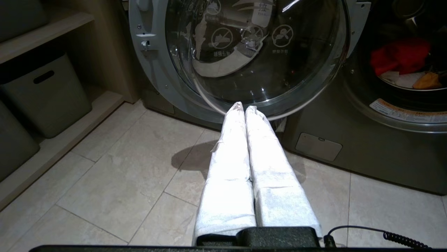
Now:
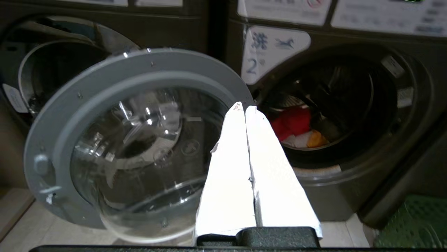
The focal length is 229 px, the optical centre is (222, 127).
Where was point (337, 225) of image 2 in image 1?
[427, 196]
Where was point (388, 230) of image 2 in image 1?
out of view
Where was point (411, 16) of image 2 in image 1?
out of view
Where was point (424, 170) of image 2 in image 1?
out of view
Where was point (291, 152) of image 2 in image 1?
[390, 89]
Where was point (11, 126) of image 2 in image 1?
[116, 22]
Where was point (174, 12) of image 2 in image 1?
out of view
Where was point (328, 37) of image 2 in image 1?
out of view
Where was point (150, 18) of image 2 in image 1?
out of view
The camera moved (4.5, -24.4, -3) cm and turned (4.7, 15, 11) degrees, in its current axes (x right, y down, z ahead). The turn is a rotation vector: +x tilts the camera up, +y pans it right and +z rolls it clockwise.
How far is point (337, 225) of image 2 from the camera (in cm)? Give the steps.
Same point in image 1: (427, 196)
Lens distortion: small
With the camera's turn undone = (427, 196) rotated by (-4.7, -15, -11) degrees = (350, 174)
Disparity in y = 174 - 225 = -51 px
Pixels from centre = 174 - 127 = 47 px
Depth = (focal length * move down - pixels from centre * move ahead) / disparity = (229 * (-24.4) - 47 * (-3)) / (-51) = (-5587.6 - (-141)) / (-51) = -5446.6 / (-51) = 106.8 cm
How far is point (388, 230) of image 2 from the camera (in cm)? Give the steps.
Same point in image 1: out of view, so can't triangulate
Estimated depth ~ 93.6 cm
